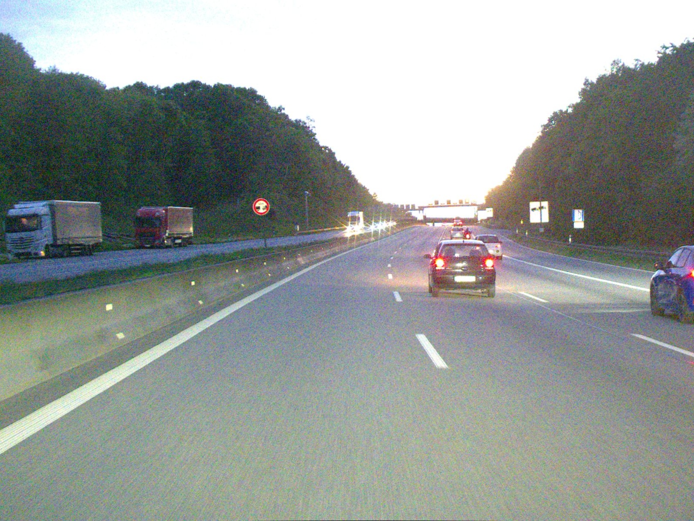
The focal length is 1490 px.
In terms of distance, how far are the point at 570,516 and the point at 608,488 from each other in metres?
1.01

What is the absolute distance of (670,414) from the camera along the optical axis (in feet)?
43.5

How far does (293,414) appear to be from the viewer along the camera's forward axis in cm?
1292

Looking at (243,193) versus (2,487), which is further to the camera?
(243,193)

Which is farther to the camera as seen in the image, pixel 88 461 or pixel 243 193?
pixel 243 193

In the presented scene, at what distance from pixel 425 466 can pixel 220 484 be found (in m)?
1.50

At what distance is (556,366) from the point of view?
17881mm

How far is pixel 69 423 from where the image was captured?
480 inches

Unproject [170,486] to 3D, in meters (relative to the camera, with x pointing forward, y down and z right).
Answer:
(9.20, 1.38, -1.09)

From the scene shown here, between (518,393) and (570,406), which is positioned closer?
(570,406)

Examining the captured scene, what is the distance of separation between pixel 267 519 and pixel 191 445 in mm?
2912

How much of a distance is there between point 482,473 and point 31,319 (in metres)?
6.97

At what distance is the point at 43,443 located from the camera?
11001 mm

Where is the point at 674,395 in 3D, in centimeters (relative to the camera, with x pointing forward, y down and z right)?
(1475, 134, 325)

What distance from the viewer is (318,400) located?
14.1 metres

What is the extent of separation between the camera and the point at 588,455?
417 inches

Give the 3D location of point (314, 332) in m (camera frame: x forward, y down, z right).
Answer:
(24.11, 1.16, -0.52)

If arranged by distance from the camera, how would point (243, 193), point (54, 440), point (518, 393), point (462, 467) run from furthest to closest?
point (243, 193) > point (518, 393) > point (54, 440) > point (462, 467)

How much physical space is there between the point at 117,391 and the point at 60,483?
558 cm

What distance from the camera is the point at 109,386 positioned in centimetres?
1515

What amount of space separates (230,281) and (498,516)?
28465mm

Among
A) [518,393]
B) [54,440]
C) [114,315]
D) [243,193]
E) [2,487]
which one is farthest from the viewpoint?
[243,193]

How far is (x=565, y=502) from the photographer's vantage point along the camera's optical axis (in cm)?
868
